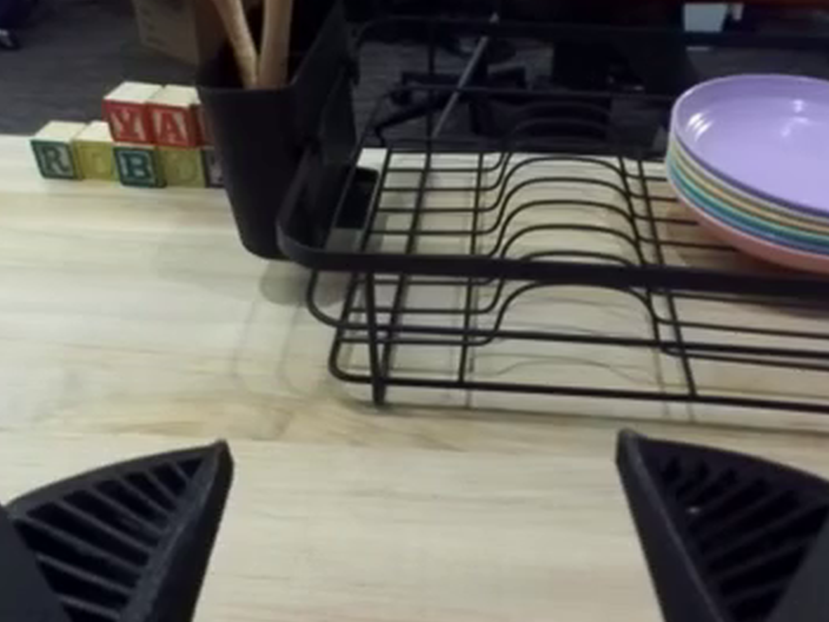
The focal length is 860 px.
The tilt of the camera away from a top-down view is 54°.
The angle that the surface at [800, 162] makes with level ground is 2°.
